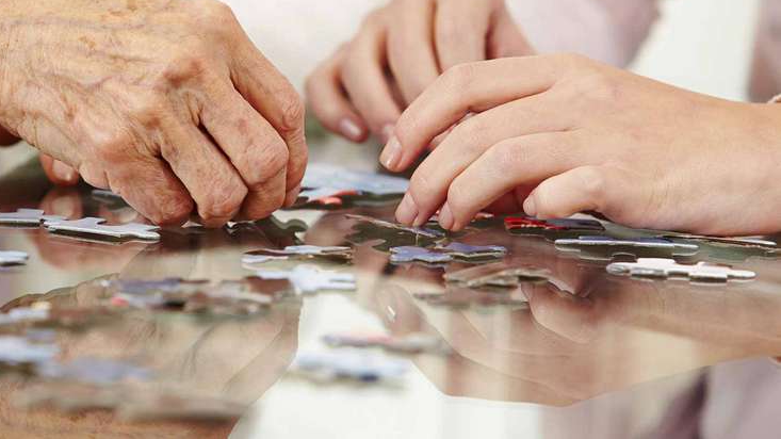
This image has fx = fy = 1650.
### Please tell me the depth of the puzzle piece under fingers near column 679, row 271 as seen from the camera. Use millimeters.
It's roughly 508 mm from the lens.

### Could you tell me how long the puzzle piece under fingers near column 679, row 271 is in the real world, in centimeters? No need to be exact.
5 cm end to end.

